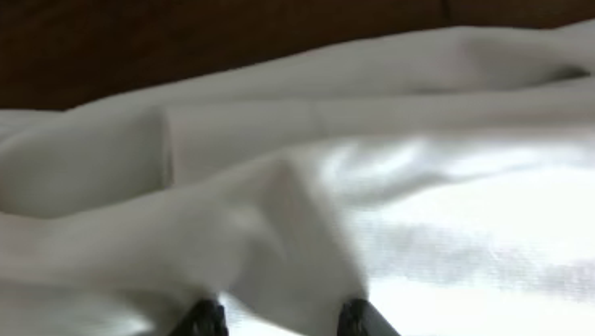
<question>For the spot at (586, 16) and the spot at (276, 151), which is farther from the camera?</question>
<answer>The spot at (586, 16) is deeper.</answer>
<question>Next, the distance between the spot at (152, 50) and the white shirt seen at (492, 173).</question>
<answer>approx 71 mm</answer>
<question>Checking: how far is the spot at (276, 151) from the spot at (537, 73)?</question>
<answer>Just about 60 mm.</answer>
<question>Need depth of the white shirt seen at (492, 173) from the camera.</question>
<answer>The depth is 104 mm.</answer>
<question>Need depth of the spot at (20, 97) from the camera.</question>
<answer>It's 97 mm away.</answer>
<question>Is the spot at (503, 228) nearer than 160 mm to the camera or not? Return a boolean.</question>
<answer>true</answer>
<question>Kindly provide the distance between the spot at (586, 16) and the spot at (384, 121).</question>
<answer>~67 mm</answer>
